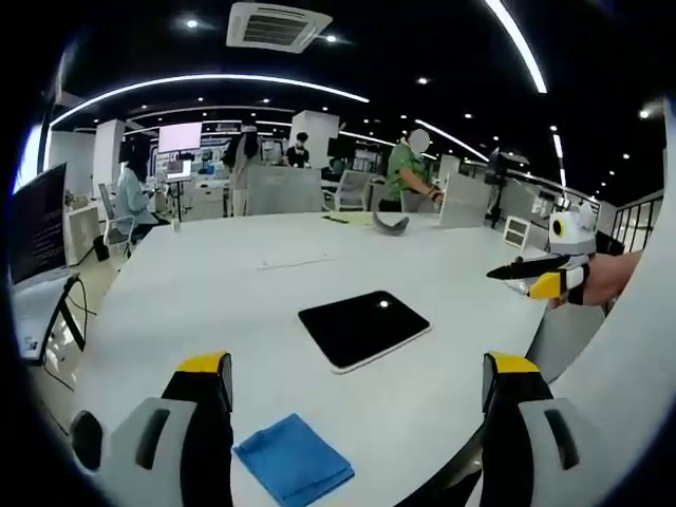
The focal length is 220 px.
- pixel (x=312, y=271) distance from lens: 59 cm
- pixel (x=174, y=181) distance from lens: 204 cm
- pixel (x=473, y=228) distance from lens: 154 cm
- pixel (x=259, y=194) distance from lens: 114 cm
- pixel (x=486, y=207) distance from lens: 161 cm
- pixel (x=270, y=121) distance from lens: 548 cm
